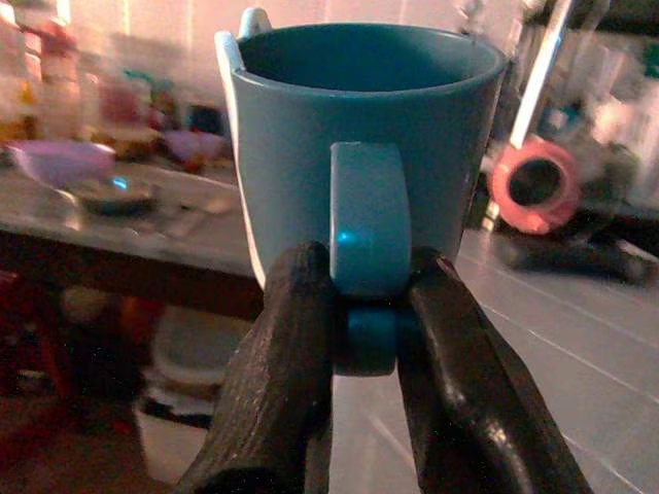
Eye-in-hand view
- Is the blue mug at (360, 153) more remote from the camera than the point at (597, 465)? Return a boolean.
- false
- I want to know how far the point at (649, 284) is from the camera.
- around 56.4 centimetres
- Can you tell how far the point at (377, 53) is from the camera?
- around 16.1 centimetres
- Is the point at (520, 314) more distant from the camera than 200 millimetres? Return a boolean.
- true
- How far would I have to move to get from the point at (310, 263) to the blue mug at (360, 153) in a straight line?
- around 2.9 centimetres
